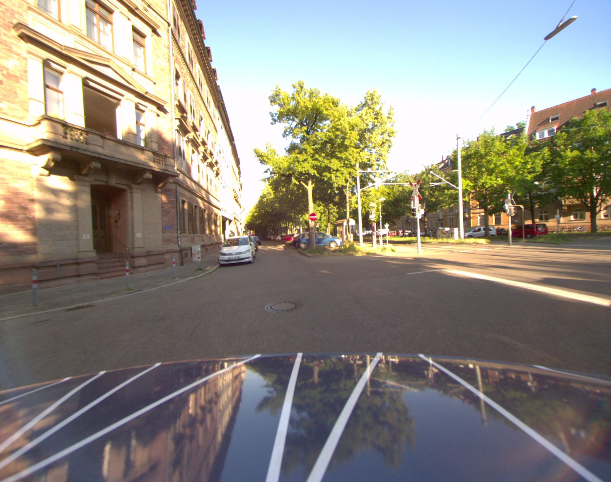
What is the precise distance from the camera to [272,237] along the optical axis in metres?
62.9

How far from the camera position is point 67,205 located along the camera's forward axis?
8315mm

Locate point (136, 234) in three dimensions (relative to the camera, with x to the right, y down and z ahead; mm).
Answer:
(-7649, -301, 10460)

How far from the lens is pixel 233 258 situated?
41.0ft

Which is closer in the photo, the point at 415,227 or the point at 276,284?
the point at 276,284

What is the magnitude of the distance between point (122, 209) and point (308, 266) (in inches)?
347

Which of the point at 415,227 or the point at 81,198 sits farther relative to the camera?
the point at 415,227

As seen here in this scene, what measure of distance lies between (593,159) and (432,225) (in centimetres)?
3851

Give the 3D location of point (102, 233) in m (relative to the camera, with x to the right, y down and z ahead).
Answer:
(-9.31, -0.32, 10.60)

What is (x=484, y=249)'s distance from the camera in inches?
657

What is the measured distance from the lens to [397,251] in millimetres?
17430

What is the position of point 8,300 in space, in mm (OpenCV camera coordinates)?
(-8806, 1776, 6840)

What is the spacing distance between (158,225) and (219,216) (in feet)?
45.0

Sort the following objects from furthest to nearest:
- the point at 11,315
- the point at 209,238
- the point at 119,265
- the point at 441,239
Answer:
the point at 441,239 > the point at 209,238 > the point at 119,265 > the point at 11,315

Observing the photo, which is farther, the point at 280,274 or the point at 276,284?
the point at 280,274

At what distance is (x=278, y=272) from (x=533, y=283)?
824cm

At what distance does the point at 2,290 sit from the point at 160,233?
17.7ft

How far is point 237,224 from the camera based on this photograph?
4257cm

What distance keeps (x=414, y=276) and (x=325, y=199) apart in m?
21.1

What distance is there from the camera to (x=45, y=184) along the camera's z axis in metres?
7.76

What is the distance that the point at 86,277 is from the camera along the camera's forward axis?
8721 millimetres

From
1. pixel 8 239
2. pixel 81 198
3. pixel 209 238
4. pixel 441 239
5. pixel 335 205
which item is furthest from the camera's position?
pixel 335 205

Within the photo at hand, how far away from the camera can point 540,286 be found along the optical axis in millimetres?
6537
